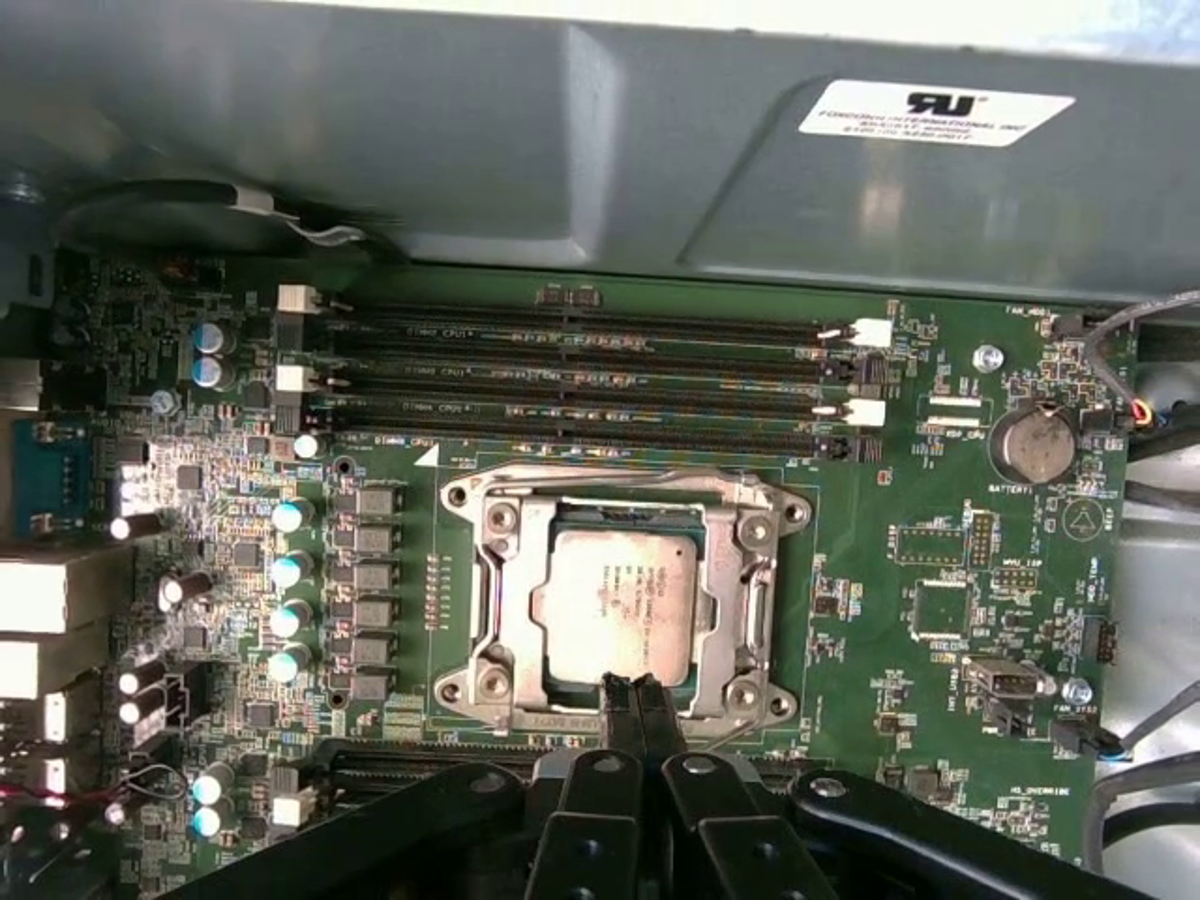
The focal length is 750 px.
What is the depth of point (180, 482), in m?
0.21
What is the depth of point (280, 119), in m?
0.12
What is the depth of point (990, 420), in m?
0.21
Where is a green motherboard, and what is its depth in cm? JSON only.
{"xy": [885, 469], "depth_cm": 21.2}
